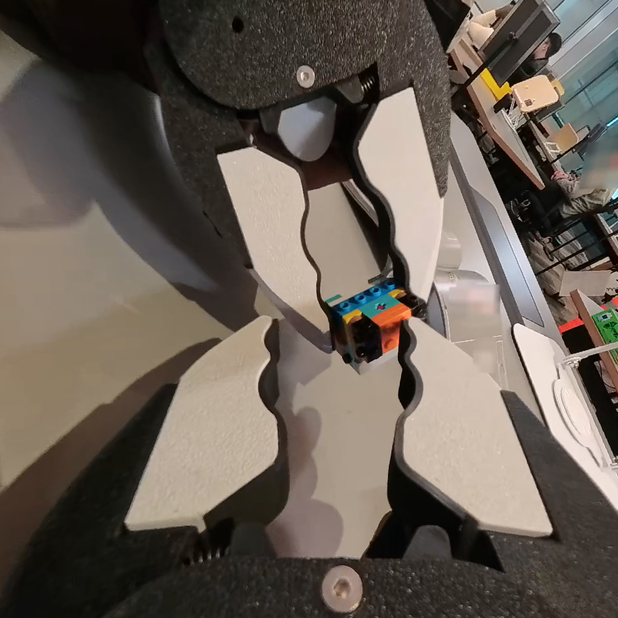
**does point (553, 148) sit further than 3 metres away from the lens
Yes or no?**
Yes.

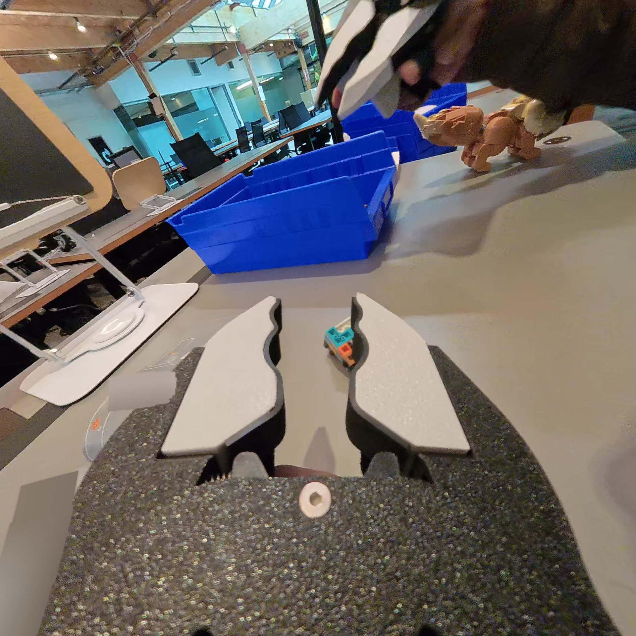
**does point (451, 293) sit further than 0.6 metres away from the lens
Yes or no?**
No.

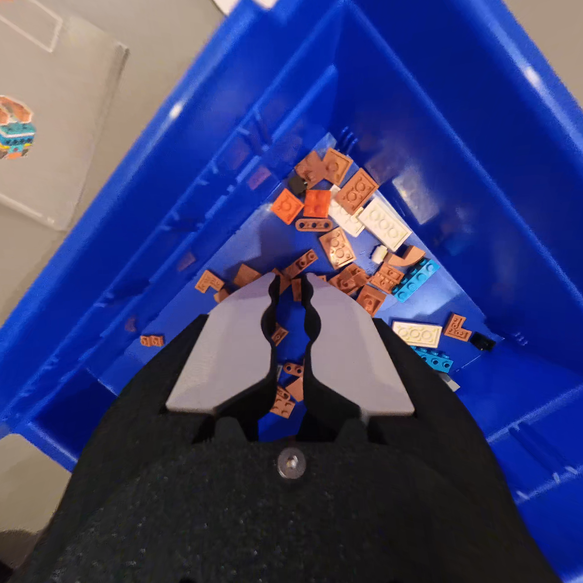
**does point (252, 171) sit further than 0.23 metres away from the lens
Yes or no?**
No.

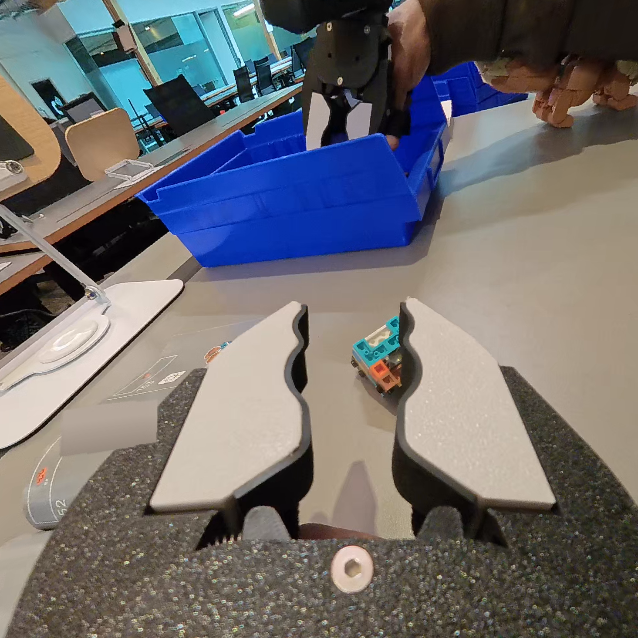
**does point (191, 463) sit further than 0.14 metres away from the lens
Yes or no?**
No.

